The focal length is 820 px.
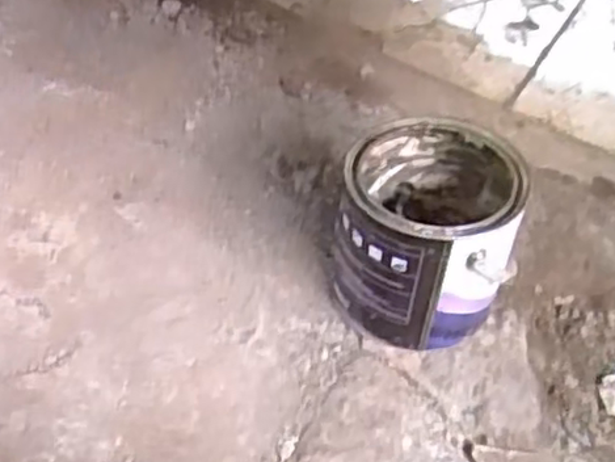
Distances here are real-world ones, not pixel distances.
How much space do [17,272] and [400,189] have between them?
37.4 cm

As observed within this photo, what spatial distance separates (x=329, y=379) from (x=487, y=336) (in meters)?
0.15

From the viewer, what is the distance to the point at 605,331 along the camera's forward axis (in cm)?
83.5

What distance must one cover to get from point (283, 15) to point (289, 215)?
32.5 cm

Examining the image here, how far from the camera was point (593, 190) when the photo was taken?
94.0cm

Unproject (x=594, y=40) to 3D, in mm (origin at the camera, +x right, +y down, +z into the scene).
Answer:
(347, -233, 1103)

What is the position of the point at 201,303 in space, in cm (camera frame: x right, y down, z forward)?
(-10.2, 7.0, 77.6)

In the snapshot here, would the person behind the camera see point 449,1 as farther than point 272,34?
Yes

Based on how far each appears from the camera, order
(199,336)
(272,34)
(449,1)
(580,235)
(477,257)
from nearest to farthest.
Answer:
(477,257)
(199,336)
(580,235)
(272,34)
(449,1)

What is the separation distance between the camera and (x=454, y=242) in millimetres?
652

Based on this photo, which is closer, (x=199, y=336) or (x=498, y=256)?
(x=498, y=256)

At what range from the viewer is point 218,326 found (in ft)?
2.49

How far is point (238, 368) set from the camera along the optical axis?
736 millimetres

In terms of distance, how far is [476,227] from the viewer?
2.154ft

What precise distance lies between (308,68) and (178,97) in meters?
0.18

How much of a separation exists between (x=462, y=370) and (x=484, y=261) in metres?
0.13

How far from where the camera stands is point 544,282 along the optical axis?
0.85 metres

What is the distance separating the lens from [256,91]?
0.95 m

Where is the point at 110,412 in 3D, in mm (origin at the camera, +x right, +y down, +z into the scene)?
(-174, 161, 704)

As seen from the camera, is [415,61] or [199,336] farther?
[415,61]

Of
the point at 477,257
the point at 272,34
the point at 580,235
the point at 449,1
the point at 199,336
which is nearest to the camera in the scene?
the point at 477,257

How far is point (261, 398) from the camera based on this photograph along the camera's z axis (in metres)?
0.72

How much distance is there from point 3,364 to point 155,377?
0.14m
